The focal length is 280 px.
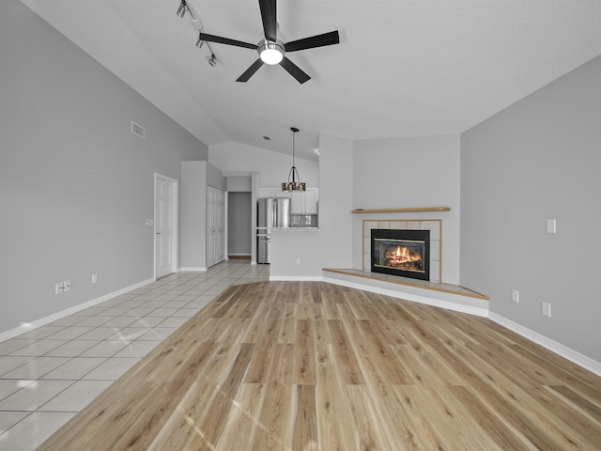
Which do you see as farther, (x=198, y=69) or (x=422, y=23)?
(x=198, y=69)

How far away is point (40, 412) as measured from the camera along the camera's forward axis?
1618 mm

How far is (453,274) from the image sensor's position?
4.12m

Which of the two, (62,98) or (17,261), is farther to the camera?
(62,98)

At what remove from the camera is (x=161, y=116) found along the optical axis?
546 cm

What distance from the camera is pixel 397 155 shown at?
15.3 feet

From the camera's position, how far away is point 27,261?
283cm

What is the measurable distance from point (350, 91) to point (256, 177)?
4612 mm

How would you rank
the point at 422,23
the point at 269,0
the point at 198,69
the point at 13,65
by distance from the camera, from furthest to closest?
the point at 198,69
the point at 13,65
the point at 422,23
the point at 269,0

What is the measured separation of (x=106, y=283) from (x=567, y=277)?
5360 millimetres

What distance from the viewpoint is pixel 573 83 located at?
2.35 metres

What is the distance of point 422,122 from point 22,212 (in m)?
4.90

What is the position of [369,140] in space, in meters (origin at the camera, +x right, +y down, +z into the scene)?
(1.23, -1.52, 4.94)

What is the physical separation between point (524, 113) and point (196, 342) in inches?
157

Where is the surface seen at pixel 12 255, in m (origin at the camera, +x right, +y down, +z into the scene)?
(-2.80, 0.29, 2.69)

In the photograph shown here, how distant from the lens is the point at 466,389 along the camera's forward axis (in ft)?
6.08

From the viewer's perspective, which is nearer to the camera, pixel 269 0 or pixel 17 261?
pixel 269 0

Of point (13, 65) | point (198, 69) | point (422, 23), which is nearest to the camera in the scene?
point (422, 23)

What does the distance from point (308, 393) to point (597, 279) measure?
2.38 metres

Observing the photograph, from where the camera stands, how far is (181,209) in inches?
249

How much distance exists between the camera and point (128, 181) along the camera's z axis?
445cm

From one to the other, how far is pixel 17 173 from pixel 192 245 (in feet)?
12.4

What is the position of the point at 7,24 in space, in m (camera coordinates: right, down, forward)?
(-2.77, -1.90, 2.62)
